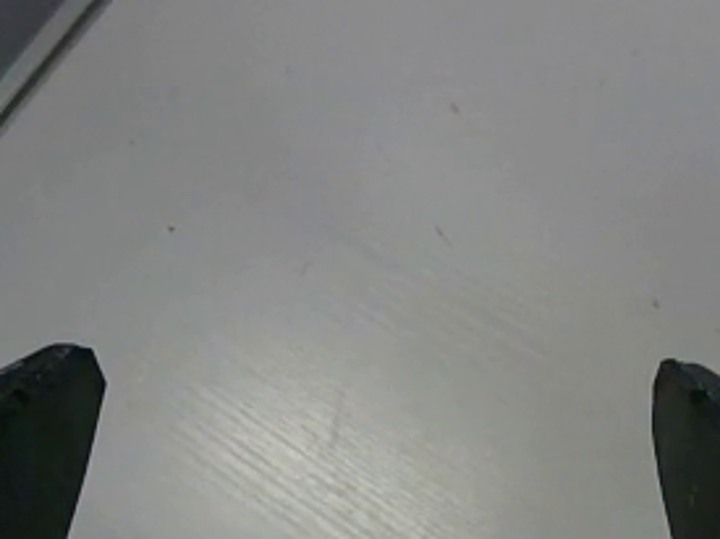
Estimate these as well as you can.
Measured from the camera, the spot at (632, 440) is 384 millimetres away.
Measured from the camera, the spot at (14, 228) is 412 millimetres away.
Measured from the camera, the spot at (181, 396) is 390 millimetres away.
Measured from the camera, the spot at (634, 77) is 434 millimetres away.
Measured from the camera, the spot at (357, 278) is 405 millimetres away.
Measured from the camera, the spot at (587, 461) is 382 millimetres away.
